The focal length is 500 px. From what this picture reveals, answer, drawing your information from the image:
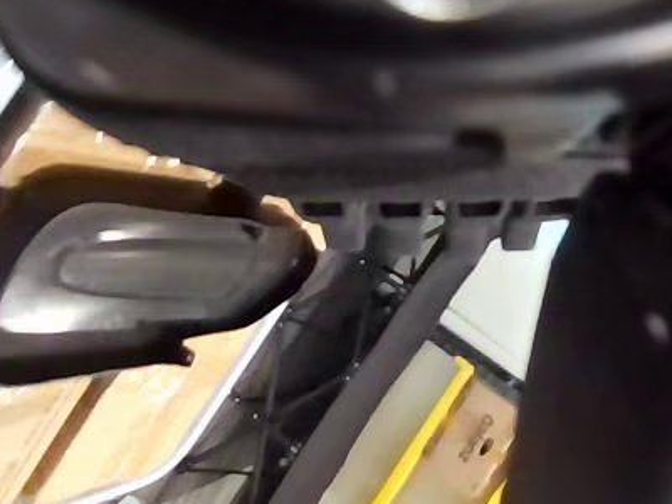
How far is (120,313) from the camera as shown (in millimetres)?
420

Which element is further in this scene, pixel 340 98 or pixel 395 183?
pixel 395 183

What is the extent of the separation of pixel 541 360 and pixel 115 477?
1.950ft

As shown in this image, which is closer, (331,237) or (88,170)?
(331,237)

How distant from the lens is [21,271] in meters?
0.339

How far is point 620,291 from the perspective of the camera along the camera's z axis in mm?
47

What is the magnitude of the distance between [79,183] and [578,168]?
1.099ft

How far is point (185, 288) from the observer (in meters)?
0.456

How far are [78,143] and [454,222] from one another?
300mm

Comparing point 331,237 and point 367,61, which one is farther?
point 331,237

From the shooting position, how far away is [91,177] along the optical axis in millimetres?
346

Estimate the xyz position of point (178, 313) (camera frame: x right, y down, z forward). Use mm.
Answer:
(-133, 55, 468)

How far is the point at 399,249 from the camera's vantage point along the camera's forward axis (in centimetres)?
11.4

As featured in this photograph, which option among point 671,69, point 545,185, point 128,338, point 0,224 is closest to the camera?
point 671,69

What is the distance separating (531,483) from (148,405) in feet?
1.761

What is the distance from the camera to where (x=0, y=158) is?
1.049 feet

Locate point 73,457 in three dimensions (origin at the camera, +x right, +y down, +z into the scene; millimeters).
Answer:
(-231, 186, 493)

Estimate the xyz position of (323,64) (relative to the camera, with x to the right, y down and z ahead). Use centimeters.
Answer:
(-0.1, -1.8, 5.1)

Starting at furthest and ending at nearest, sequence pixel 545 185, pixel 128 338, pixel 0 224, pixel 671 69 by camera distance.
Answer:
pixel 128 338 → pixel 0 224 → pixel 545 185 → pixel 671 69

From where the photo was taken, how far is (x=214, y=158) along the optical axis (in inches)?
2.71

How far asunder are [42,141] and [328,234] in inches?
10.96

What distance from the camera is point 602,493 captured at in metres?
0.048

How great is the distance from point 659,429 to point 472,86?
3.8cm
